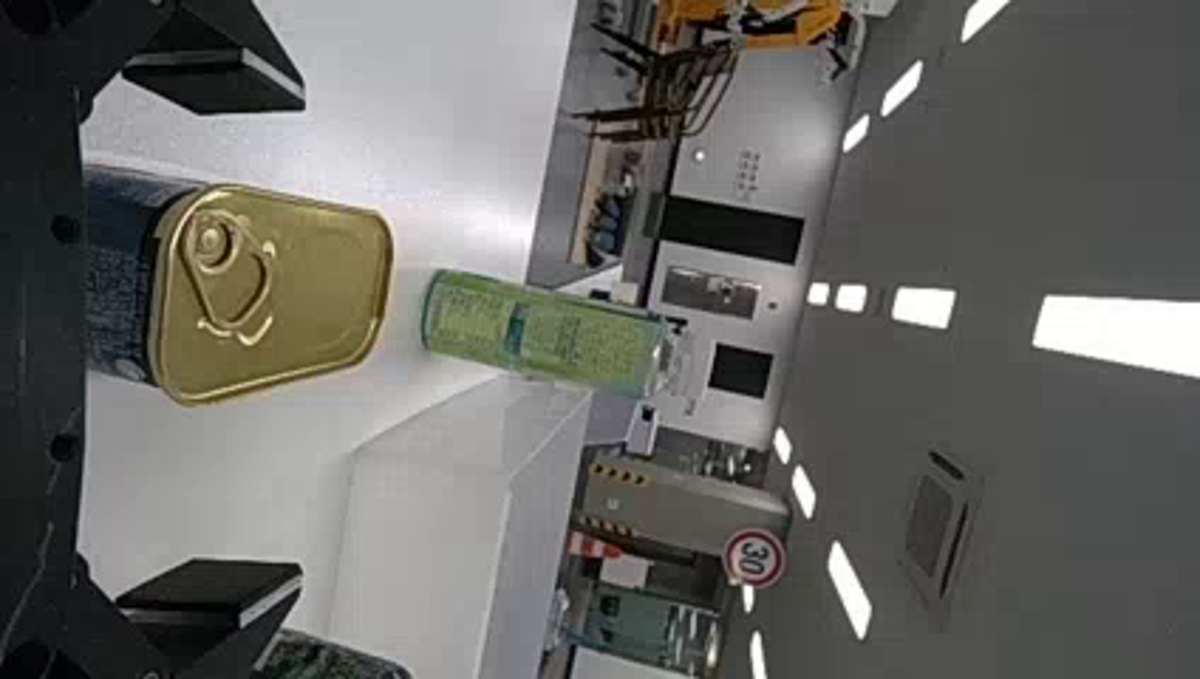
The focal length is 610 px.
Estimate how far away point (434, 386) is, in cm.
42.8
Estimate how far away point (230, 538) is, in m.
0.254
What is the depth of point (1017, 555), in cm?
295.5
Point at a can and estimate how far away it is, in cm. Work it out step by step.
Position in the image: (239, 273)
Endpoints: (213, 398), (243, 188)
Size in the image = sqrt((243 - 213)**2 + (398 - 188)**2) = 212 px
True size ~ 5.4 cm
Depth = focal length * true size / size in the image = 610 * 5.4 / 212 = 15.5 cm
